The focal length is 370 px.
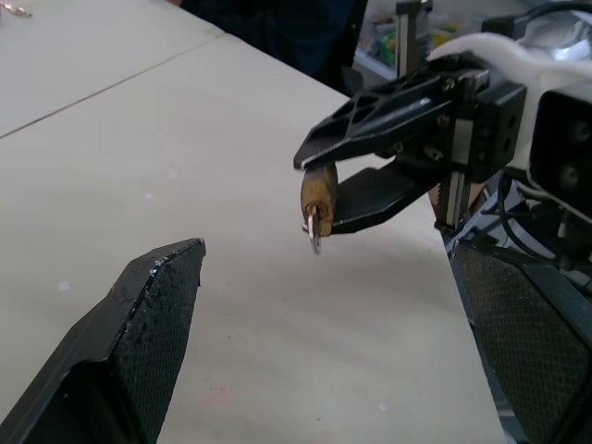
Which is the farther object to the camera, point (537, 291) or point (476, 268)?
point (476, 268)

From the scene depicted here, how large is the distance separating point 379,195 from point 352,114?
0.113ft

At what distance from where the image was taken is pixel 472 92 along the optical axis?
0.130 m

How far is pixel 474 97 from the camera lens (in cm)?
13.0

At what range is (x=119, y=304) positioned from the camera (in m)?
0.065

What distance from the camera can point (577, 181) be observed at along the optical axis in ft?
0.409

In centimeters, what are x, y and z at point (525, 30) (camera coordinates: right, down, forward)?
(10.7, -9.0, 17.0)

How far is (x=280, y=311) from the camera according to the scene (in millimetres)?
222

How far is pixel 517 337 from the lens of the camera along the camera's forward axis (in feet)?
0.242

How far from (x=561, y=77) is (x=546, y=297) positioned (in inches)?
4.09

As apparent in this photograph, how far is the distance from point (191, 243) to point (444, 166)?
110 millimetres

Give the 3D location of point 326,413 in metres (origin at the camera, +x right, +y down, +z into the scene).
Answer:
(0.016, 0.097, 0.186)

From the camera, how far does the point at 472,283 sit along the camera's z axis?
0.091 metres

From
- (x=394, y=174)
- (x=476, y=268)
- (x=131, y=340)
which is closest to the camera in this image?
(x=131, y=340)

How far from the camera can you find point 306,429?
175mm

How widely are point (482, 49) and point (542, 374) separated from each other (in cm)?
12.7

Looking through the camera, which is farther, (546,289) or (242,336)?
(242,336)

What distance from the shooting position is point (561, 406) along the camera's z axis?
2.45 inches

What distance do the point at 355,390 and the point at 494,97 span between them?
0.161 metres

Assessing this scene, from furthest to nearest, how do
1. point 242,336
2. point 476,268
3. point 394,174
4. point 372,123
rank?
point 242,336
point 394,174
point 372,123
point 476,268

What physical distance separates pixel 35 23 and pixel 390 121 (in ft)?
1.263

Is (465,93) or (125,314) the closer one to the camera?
(125,314)

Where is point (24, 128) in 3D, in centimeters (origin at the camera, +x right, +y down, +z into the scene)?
(-18.1, -6.3, 24.2)
